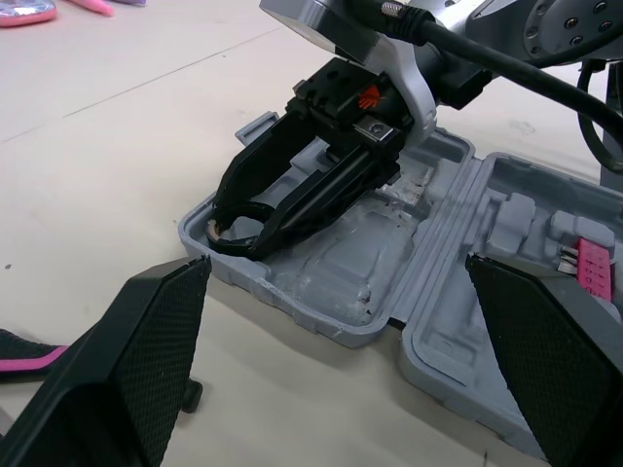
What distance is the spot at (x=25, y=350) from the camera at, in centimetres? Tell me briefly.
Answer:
The distance between the lens and the spot at (x=25, y=350) is 15.6 cm.
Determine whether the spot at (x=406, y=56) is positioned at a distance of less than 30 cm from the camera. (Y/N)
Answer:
Y
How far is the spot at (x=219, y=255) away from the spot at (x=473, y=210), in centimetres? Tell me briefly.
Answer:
The spot at (x=219, y=255) and the spot at (x=473, y=210) sit about 15.3 cm from each other.
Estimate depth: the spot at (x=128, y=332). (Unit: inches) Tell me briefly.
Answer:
In this image, the depth of the spot at (x=128, y=332) is roughly 2.4 in.
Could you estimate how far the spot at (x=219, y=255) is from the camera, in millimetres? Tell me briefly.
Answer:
The depth of the spot at (x=219, y=255) is 189 mm.
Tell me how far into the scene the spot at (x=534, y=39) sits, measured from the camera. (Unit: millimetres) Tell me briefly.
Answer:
The spot at (x=534, y=39) lies at roughly 185 mm from the camera.
